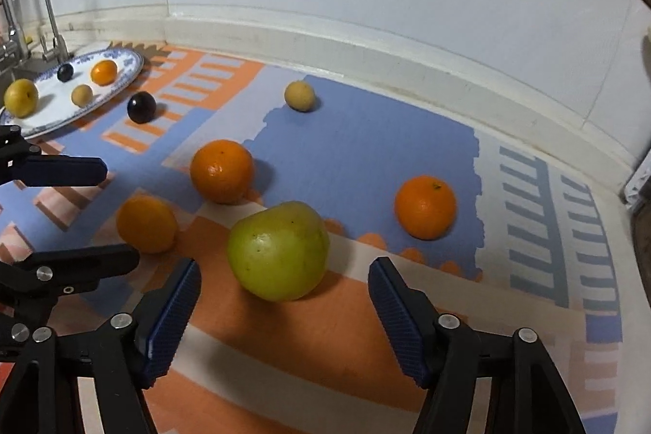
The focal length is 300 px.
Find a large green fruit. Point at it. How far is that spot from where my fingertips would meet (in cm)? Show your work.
Where the fingertips would meet: pixel (287, 262), depth ~ 12.9 cm
Large green fruit: pixel (278, 247), depth ~ 12.3 cm
Forward = object depth - fingertip depth = 12.3 - 12.9 = -0.6 cm
Right of the fingertips ~ -0.4 cm
Down from the fingertips ~ -0.8 cm
Straight-line distance = sqrt(forward**2 + right**2 + down**2) = sqrt((-0.6)**2 + (-0.4)**2 + (-0.8)**2) = 1.1 cm
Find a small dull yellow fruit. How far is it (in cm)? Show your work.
Pixel: (300, 95)
Opposite edges: (284, 96), (315, 96)
Span in the image = 315 - 284 = 31 px
True span ~ 2.8 cm
Depth = focal length * true span / span in the image = 300 * 2.8 / 31 = 27.1 cm
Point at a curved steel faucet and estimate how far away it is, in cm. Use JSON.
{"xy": [58, 51], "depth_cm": 38.9}
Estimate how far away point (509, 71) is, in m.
0.243
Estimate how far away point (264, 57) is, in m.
0.353
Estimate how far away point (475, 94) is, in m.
0.267
